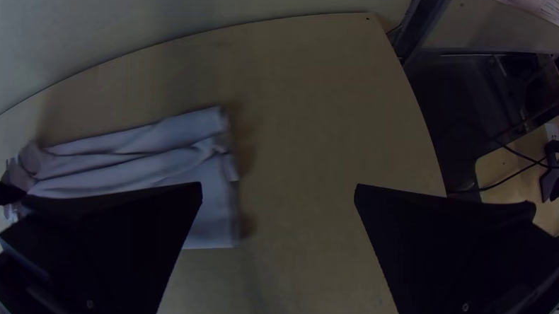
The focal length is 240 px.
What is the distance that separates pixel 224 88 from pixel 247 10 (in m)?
0.162

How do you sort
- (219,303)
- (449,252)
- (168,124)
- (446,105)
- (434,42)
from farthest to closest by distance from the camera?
1. (446,105)
2. (434,42)
3. (168,124)
4. (219,303)
5. (449,252)

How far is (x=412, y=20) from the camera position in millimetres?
447

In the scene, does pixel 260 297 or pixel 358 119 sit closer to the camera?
pixel 260 297

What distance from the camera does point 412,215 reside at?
0.067 meters

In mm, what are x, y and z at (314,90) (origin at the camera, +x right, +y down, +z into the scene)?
(55, -103, 365)

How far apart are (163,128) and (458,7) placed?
69.1cm

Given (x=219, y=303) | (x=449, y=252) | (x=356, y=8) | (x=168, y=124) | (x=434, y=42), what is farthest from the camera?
(x=434, y=42)

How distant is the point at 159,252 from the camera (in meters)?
0.072

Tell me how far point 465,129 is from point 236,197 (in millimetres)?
1606

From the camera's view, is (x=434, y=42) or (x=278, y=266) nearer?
(x=278, y=266)

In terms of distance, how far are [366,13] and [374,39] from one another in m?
0.074

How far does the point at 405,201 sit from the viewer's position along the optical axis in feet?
0.232

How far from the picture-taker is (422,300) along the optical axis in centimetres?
5.8

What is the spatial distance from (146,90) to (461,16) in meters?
0.752

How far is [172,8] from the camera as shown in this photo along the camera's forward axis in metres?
0.339

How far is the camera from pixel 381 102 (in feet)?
1.178

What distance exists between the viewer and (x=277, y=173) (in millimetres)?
335

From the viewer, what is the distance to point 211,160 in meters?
0.327

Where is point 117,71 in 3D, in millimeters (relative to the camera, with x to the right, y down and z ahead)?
(-321, -160, 381)

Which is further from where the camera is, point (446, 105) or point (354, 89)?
point (446, 105)

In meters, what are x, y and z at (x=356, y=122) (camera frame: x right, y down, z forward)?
(0.116, -0.050, 0.352)

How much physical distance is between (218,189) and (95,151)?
241mm
